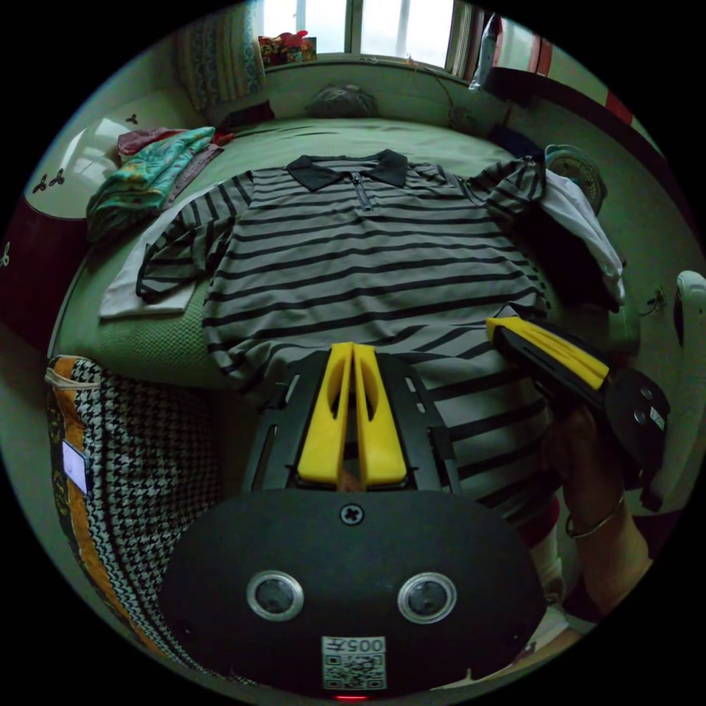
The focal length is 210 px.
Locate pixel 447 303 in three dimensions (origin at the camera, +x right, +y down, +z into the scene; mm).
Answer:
(119, -72, 247)

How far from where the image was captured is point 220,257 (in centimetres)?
24.4

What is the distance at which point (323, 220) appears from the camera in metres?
0.288

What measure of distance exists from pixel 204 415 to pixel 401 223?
691 millimetres

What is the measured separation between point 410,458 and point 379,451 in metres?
0.012

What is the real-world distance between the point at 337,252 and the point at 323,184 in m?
0.194

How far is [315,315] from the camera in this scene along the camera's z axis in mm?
247

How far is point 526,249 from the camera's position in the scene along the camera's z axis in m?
0.278

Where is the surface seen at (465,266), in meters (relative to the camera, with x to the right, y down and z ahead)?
(0.160, -0.134, 0.258)

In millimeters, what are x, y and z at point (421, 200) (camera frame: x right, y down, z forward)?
(121, -294, 306)

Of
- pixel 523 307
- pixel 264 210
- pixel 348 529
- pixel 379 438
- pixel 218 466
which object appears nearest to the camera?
pixel 348 529

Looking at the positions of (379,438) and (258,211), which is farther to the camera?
(258,211)

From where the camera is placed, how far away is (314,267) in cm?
26.3

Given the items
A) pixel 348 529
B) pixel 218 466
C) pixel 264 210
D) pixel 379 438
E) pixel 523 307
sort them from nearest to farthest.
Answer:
pixel 348 529, pixel 379 438, pixel 523 307, pixel 264 210, pixel 218 466

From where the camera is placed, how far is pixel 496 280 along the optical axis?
25.3cm

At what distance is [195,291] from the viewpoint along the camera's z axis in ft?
0.814

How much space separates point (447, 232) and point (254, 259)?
31.5 cm

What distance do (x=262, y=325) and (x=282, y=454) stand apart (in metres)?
0.209

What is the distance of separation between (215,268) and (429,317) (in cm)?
31.4

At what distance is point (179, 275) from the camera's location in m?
0.239

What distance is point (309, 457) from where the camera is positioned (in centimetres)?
6.6

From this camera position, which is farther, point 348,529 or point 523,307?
point 523,307
